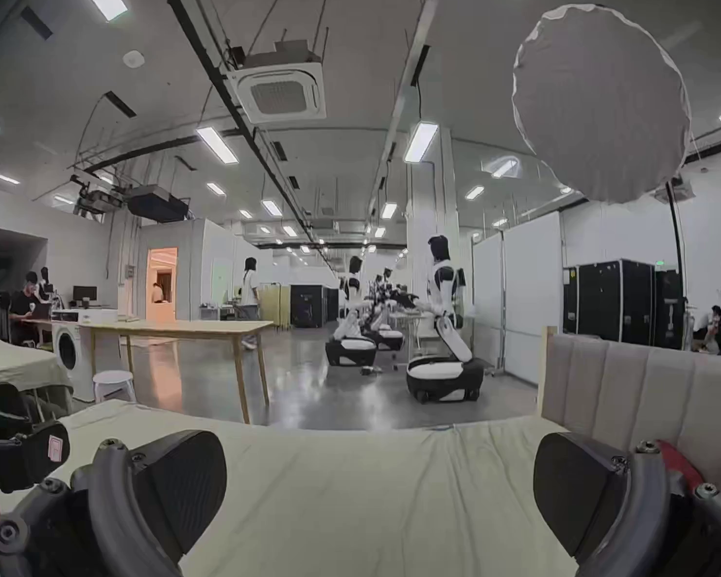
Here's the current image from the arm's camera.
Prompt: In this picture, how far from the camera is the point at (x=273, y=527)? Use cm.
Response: I'd say 40.8 cm.

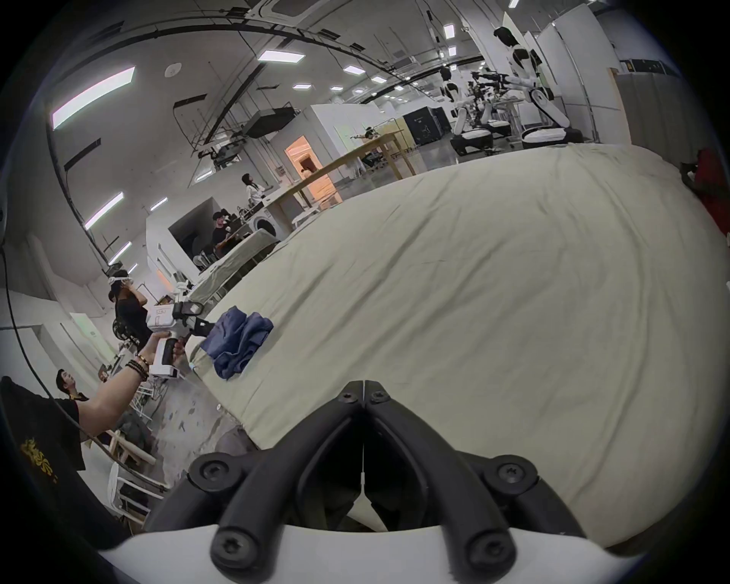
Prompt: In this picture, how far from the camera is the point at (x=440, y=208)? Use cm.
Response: I'd say 48.8 cm.

